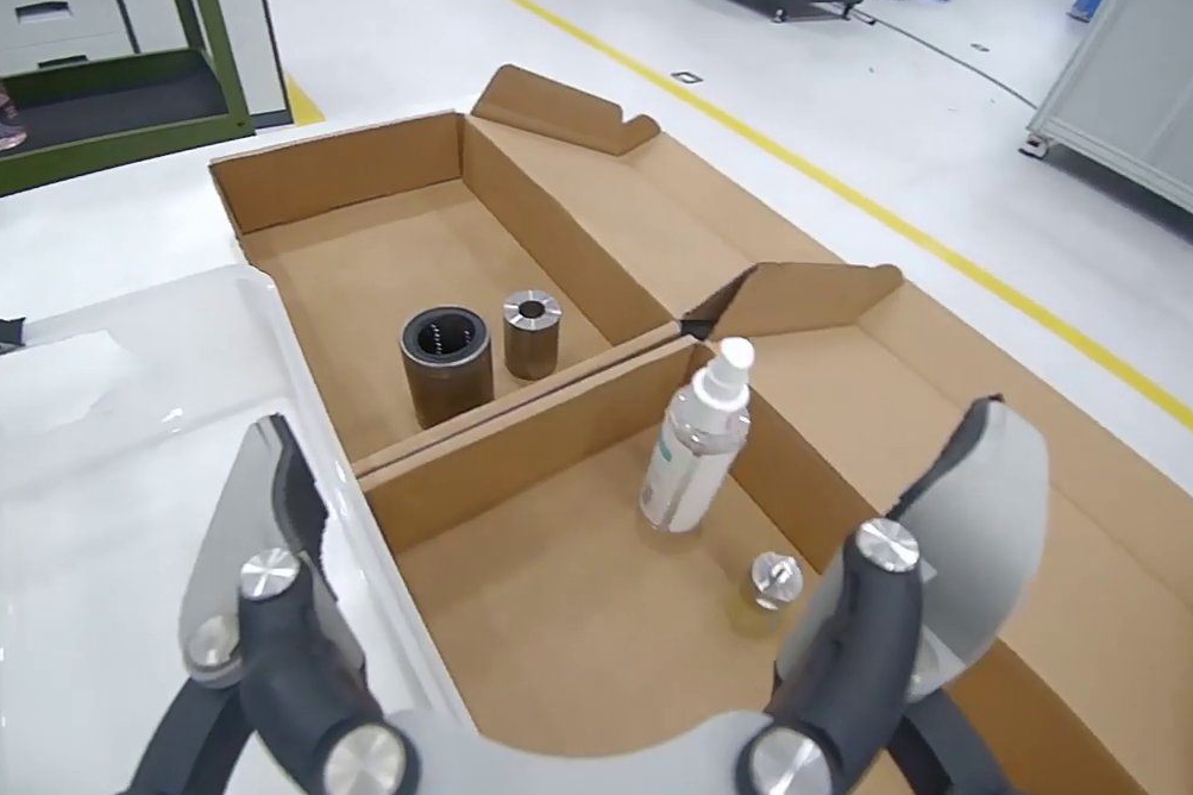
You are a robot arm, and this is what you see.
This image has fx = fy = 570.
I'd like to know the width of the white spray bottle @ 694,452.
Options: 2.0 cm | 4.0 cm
4.0 cm
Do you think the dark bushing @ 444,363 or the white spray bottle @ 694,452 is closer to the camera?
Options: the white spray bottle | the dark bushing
the white spray bottle
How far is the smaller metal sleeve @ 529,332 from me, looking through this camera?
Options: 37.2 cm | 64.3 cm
37.2 cm
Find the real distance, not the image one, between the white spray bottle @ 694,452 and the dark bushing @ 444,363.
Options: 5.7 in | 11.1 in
5.7 in
